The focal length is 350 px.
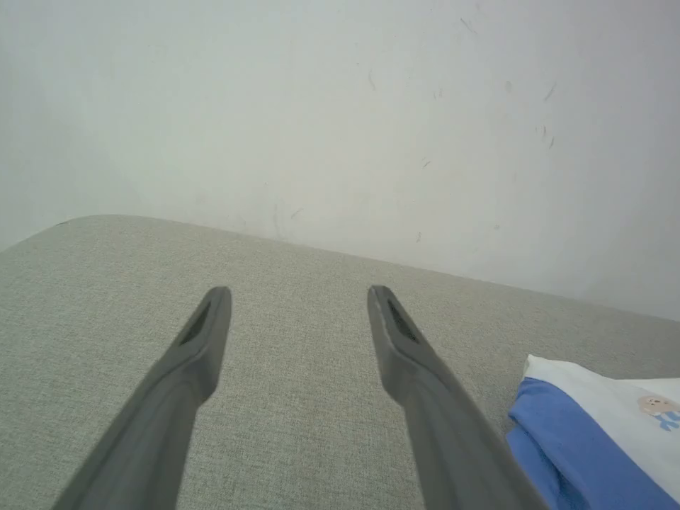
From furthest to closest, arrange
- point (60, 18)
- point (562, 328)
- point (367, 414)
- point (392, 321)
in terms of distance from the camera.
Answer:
point (60, 18), point (562, 328), point (367, 414), point (392, 321)

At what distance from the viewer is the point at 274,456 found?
0.209 meters

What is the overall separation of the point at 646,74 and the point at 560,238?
10.67 inches

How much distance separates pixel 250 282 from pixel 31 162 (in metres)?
0.578

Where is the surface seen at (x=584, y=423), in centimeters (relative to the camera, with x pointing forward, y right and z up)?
(22.1, 14.8, -10.3)

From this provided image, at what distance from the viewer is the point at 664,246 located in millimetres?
641

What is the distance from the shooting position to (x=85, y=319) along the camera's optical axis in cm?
27.5

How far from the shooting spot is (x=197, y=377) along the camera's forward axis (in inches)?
2.89

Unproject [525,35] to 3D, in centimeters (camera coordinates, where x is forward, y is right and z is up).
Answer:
(48.7, 25.8, 30.5)

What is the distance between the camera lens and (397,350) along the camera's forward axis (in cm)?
7.8

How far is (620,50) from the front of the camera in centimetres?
49.1

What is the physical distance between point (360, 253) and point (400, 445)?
45.6 cm

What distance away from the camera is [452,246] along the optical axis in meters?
0.654

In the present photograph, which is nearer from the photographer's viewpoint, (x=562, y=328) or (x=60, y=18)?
(x=562, y=328)

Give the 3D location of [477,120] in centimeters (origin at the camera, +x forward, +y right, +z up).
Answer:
(54.5, 20.9, 20.6)

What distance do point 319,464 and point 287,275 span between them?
21.7cm

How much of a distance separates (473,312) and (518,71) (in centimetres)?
36.4

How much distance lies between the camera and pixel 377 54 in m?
0.503

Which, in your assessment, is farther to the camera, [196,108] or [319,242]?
[319,242]

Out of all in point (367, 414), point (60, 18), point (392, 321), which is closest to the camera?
point (392, 321)

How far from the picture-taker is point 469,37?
1.607 ft

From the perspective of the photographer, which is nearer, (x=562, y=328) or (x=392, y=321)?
(x=392, y=321)
